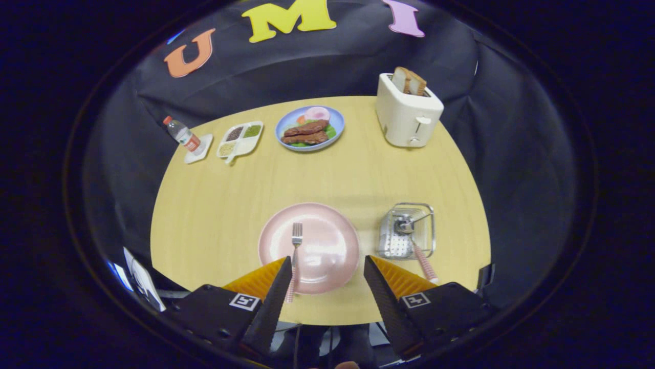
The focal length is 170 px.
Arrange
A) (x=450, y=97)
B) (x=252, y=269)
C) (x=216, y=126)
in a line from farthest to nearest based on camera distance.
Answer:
(x=450, y=97) → (x=216, y=126) → (x=252, y=269)

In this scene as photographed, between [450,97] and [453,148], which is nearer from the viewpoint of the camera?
[453,148]

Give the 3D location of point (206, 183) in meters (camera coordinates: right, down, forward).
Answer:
(-0.385, -0.013, 0.396)

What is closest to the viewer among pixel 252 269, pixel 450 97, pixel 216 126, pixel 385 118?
pixel 252 269

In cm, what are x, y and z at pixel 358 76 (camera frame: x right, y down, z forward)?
(11.2, -54.5, 54.0)

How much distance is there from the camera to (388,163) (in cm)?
40.3

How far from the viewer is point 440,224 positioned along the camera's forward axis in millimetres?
318

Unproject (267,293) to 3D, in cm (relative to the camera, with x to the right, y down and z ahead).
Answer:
(-4.0, 7.6, 7.5)

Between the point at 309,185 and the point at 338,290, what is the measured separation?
27.6cm

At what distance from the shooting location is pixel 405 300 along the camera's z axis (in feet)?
0.201

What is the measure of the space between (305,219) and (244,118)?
1.734 feet

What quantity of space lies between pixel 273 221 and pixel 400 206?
0.276 meters

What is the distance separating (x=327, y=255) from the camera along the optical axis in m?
0.299

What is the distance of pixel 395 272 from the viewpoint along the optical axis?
104 millimetres

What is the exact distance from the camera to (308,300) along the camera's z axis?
0.257 m

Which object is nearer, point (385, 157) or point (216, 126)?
point (385, 157)

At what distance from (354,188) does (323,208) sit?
0.307 feet

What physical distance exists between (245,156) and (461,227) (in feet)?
2.085

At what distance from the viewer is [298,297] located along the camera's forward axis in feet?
0.852

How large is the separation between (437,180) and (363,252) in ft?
0.929

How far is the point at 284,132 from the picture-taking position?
1.455 feet

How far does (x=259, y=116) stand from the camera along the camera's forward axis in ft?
1.727
